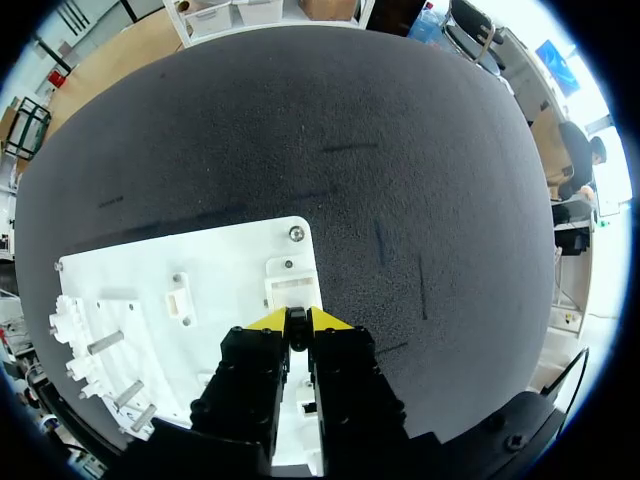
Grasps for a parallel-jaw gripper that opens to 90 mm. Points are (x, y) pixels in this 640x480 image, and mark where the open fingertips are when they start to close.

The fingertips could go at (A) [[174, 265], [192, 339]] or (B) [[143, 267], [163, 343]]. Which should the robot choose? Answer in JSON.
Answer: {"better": "A", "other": "misses"}

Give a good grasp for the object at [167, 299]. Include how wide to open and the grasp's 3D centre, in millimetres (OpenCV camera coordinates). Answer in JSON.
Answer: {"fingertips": [[163, 303], [199, 305]], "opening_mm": 31, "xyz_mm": [-87, 49, 120]}

